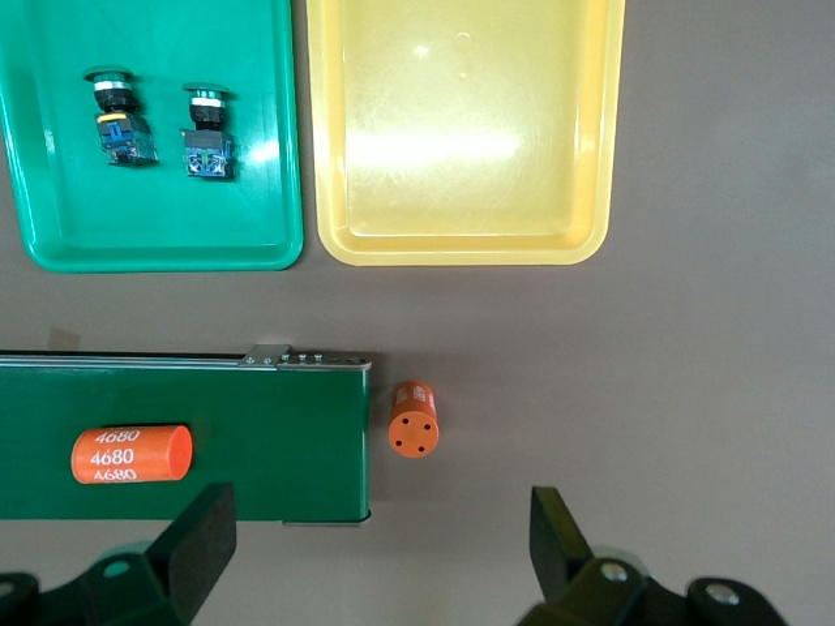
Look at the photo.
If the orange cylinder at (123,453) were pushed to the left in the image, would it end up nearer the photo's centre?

no

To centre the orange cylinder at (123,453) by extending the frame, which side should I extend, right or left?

left

